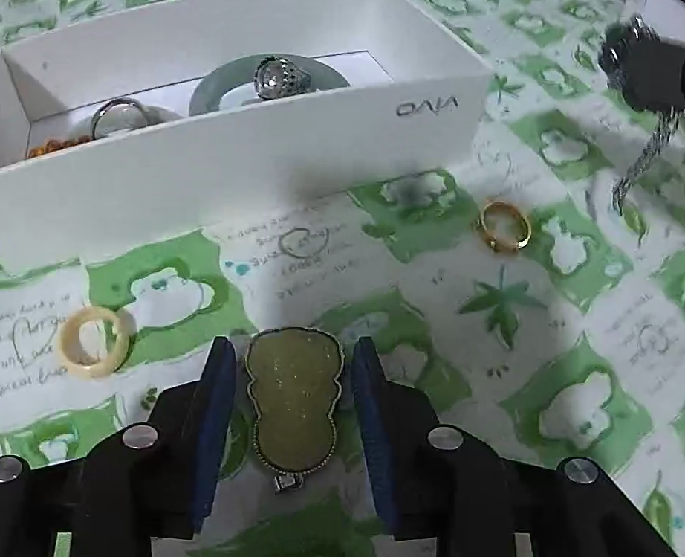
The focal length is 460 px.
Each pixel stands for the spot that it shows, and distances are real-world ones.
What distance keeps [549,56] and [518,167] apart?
0.123 metres

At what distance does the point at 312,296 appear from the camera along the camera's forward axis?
0.140 m

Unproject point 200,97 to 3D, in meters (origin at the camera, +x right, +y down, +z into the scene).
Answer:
(-0.059, -0.077, 0.177)

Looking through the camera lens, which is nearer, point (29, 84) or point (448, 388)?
point (448, 388)

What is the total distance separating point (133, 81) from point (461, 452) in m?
0.200

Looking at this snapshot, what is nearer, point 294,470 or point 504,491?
point 504,491

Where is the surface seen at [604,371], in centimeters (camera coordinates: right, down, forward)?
(8.8, 3.3, 13.4)

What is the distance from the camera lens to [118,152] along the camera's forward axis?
4.40 inches

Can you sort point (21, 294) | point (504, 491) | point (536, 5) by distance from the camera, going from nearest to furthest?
point (504, 491)
point (21, 294)
point (536, 5)

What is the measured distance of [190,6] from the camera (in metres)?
0.165

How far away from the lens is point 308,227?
0.153 metres

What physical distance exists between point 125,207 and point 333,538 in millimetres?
112

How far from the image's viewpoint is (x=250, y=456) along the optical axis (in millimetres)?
112

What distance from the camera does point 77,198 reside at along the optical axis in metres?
0.118

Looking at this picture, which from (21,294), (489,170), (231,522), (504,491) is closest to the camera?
(504,491)

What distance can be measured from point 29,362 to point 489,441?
0.138 metres

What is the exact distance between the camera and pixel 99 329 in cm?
12.5

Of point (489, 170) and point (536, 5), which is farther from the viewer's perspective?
point (536, 5)

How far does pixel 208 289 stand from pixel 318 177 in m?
0.053

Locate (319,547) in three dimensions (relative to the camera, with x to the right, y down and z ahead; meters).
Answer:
(-0.004, 0.068, 0.101)

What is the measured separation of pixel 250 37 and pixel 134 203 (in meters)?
0.110

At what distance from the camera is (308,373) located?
126 millimetres

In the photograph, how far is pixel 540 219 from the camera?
16.8cm
